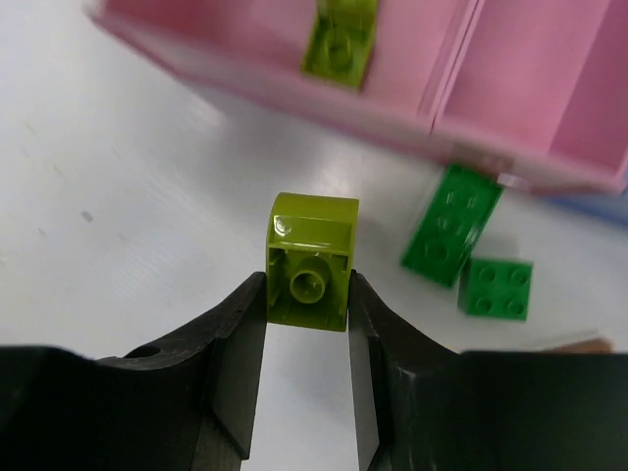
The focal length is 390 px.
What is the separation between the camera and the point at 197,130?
0.758 feet

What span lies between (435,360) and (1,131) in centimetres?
30.0

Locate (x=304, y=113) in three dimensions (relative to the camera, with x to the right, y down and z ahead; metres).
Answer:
(-0.010, -0.065, 0.209)

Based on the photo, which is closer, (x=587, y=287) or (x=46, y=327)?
(x=587, y=287)

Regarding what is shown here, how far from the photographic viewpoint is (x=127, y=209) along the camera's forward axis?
23.9cm

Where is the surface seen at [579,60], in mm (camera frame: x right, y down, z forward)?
(138, -92, 204)

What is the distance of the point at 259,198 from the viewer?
22.9 cm

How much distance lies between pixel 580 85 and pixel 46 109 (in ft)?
1.025

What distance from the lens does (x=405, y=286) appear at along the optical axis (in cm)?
22.3

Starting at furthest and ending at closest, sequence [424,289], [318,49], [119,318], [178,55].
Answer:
[119,318] > [424,289] > [318,49] > [178,55]

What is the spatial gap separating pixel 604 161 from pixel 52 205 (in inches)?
11.86

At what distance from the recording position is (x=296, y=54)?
22.0 centimetres

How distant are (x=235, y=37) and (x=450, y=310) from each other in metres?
0.202

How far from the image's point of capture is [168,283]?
0.783 feet

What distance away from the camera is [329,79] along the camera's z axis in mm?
200

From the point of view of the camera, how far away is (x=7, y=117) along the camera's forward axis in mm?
244

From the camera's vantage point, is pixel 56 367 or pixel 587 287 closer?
pixel 56 367

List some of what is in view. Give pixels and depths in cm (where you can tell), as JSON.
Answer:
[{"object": "pink bins", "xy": [245, 78]}, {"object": "lime green brick", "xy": [310, 257], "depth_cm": 13.7}]
